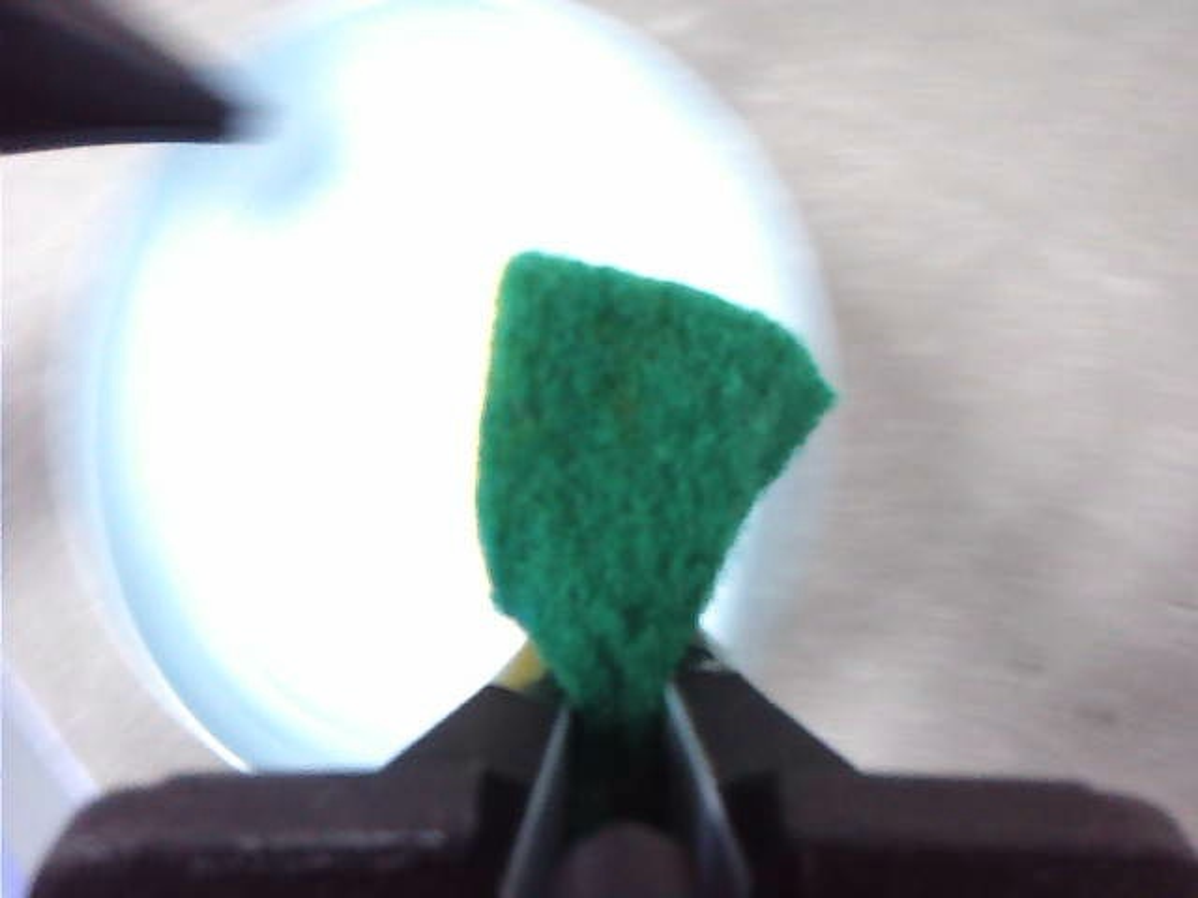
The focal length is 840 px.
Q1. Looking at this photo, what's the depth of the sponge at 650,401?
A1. It's 10.2 cm away.

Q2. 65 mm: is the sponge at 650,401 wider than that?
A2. No

